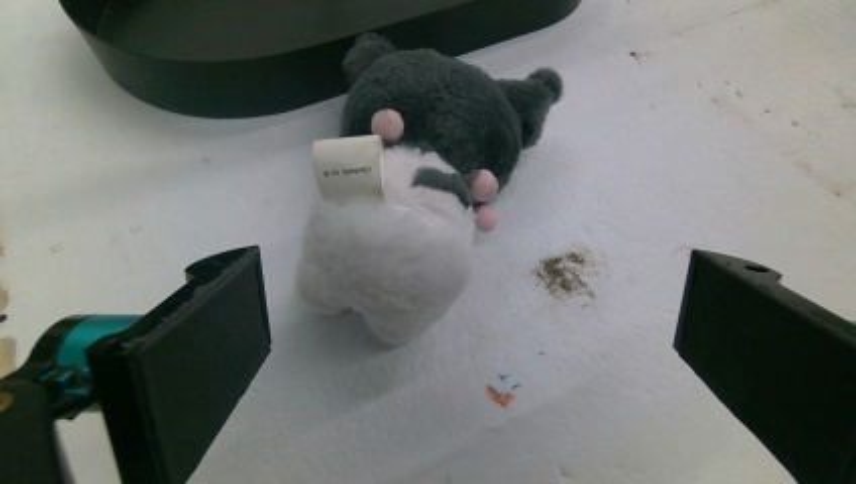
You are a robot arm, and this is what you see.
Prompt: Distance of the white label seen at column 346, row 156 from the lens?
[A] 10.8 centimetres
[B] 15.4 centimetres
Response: A

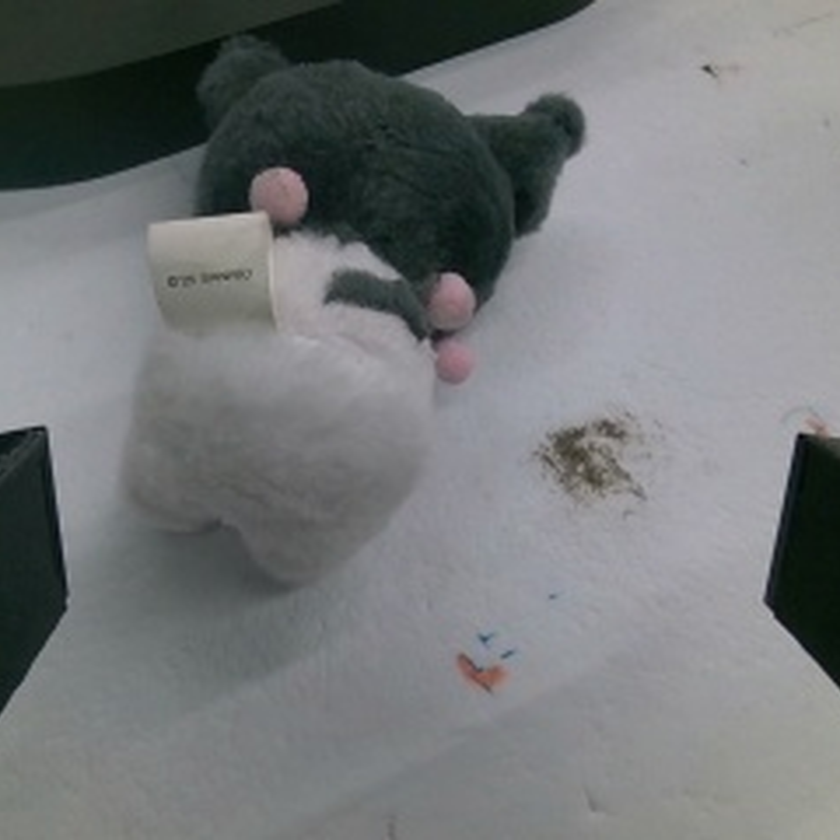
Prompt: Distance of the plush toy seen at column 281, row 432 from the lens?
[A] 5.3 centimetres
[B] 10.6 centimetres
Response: B

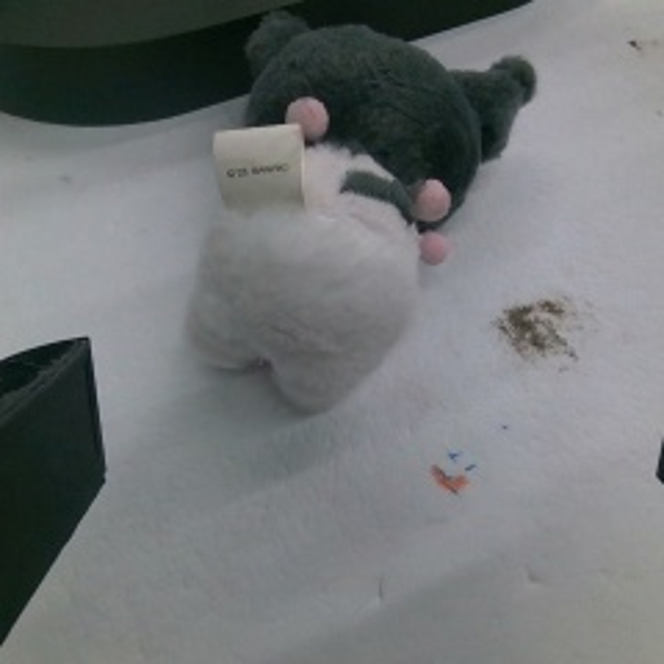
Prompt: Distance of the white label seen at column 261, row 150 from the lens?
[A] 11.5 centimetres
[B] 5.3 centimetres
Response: A

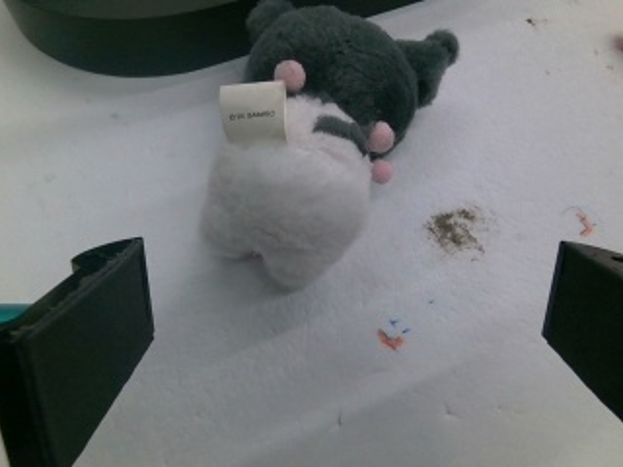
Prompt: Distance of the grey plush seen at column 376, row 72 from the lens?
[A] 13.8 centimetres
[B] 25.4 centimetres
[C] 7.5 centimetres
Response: A

